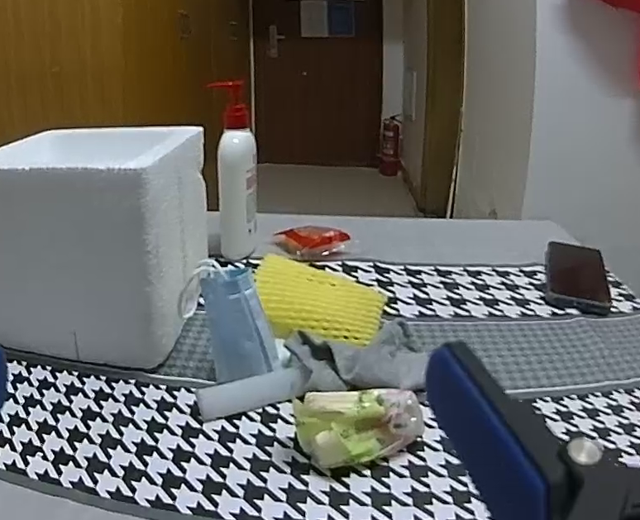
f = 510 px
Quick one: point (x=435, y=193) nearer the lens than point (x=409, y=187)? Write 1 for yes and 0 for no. 1
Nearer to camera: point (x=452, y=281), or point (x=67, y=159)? point (x=67, y=159)
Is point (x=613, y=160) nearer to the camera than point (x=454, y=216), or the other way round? point (x=613, y=160)
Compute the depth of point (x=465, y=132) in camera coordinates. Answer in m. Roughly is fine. 2.1
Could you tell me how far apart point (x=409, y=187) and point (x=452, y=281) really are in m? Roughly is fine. 3.1
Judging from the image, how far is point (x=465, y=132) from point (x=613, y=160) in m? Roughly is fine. 0.8
